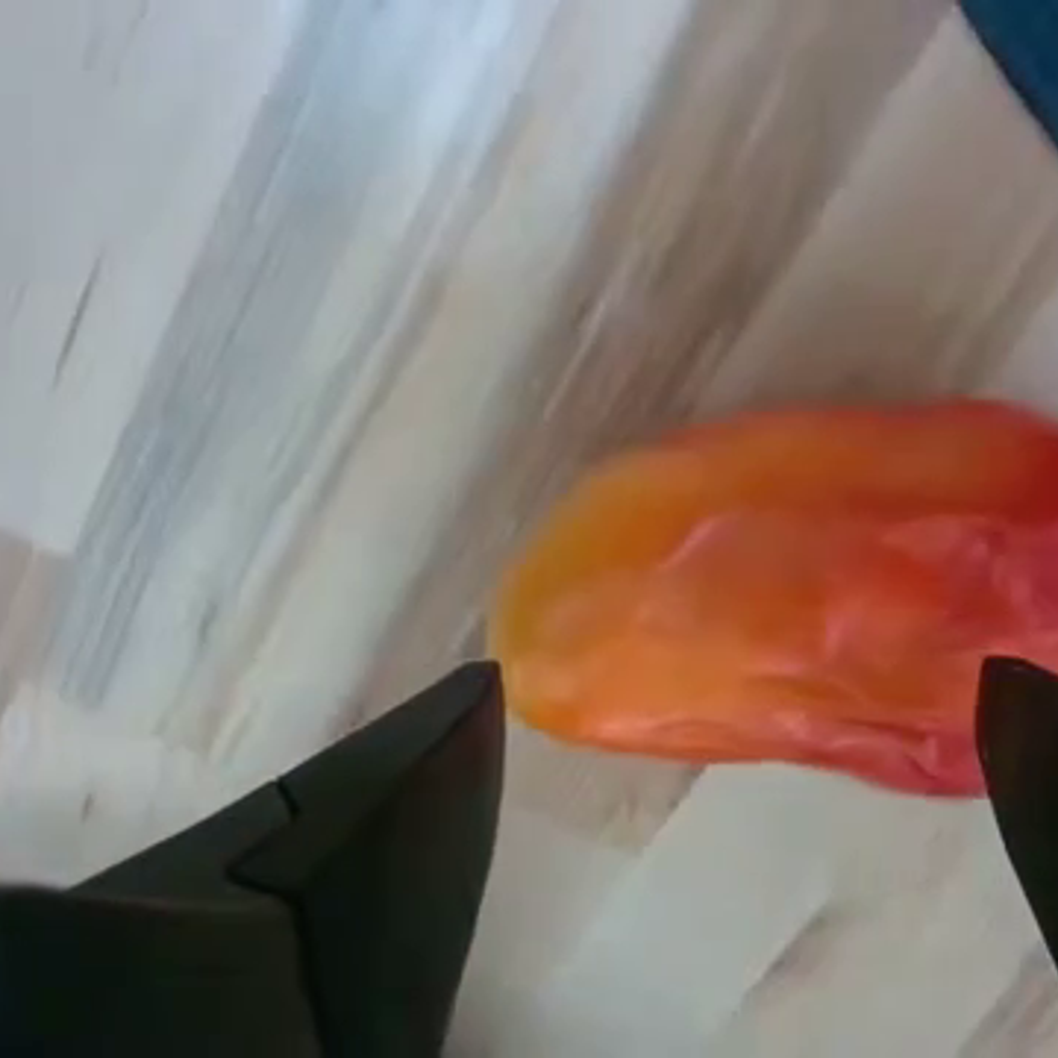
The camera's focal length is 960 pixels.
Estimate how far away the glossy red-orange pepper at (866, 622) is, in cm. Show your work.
Physical span ~ 6.0 cm
Edges: (846, 770), (897, 409)
Span in pixels = sqrt((897 - 846)**2 + (770 - 409)**2) = 365 px
Distance = focal length * physical span / span in pixels = 960 * 6.0 / 365 = 15.8 cm
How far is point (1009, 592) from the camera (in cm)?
14.8
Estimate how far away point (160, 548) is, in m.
0.183
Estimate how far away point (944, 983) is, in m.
0.232
